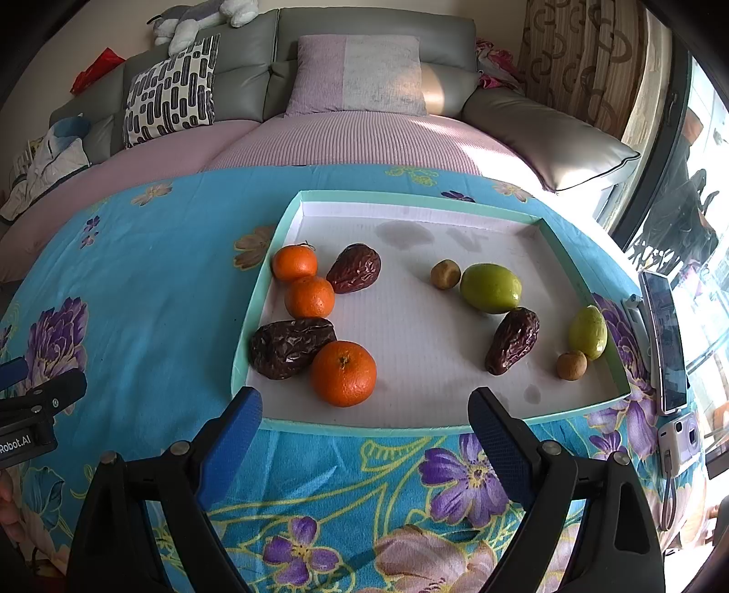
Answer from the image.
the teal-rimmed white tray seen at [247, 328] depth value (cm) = 16.8
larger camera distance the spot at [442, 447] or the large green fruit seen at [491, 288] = large green fruit seen at [491, 288]
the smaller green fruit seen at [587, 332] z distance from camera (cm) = 17.3
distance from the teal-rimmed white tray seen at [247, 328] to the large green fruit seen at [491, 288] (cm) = 17.5
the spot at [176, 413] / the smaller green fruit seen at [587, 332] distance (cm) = 31.7
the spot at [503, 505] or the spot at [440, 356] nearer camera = spot at [503, 505]
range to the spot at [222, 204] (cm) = 31.1
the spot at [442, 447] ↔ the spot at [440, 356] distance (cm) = 6.4
